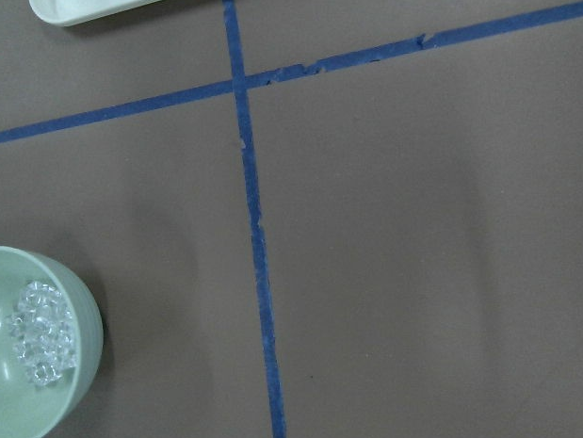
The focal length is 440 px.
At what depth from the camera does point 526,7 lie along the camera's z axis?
27.6 cm

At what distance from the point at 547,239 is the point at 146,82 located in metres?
0.305

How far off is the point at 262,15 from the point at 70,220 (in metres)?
0.221

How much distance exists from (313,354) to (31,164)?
0.278 metres

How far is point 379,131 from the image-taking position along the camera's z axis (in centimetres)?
29.6

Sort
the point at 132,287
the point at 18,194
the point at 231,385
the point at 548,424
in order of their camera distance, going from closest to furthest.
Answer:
the point at 548,424 → the point at 231,385 → the point at 132,287 → the point at 18,194

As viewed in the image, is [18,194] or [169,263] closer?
[169,263]

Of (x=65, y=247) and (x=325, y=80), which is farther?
(x=65, y=247)

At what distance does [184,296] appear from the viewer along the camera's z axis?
1.070 ft

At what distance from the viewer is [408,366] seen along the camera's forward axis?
0.941ft

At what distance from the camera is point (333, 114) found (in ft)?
0.996

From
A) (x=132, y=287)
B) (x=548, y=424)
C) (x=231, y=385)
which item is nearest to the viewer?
(x=548, y=424)

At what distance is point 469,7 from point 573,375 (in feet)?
0.792

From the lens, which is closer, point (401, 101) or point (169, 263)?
point (401, 101)

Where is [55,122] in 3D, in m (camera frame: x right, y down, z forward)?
(-0.195, -0.079, 0.359)

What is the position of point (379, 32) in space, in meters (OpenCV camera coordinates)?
(0.060, -0.128, 0.298)

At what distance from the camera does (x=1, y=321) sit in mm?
342

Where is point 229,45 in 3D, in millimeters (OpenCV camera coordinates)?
(-46, -129, 324)

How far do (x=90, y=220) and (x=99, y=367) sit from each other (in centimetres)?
11.6

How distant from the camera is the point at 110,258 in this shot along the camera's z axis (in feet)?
1.122

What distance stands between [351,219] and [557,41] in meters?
0.170

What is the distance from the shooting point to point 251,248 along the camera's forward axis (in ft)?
1.034

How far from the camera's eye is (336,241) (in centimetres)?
30.1
